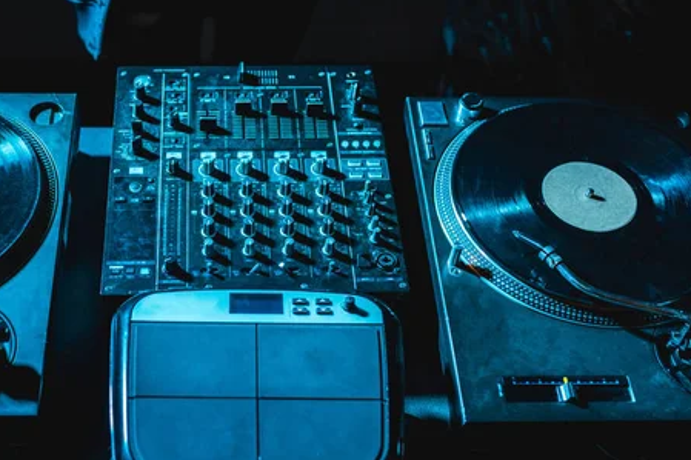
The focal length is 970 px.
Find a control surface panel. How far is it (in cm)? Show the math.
Position in the image: (251, 182)
Edges: (113, 173), (393, 194)
Apparent span = sqrt((393 - 113)^2 + (194 - 173)^2) = 281 px
Physical span: about 30.2 cm
Depth = focal length * physical span / apparent span = 970 * 30.2 / 281 = 104.2 cm
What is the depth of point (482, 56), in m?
1.350
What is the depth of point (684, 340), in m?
0.949
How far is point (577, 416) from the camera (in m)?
0.923
